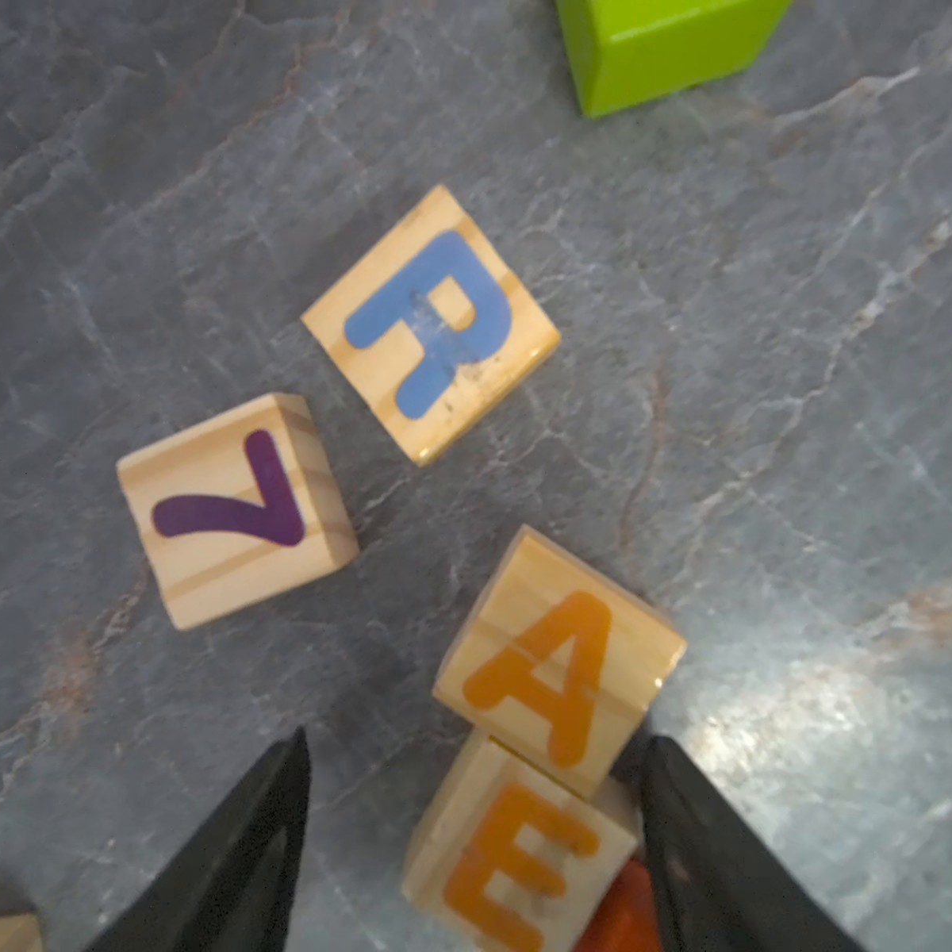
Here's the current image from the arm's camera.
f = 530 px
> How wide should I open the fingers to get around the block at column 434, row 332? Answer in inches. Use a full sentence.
To grasp the block at column 434, row 332, the gripper must open about 1.1 in.
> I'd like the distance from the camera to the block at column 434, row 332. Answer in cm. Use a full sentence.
The block at column 434, row 332 lies at roughly 8.3 cm from the camera.
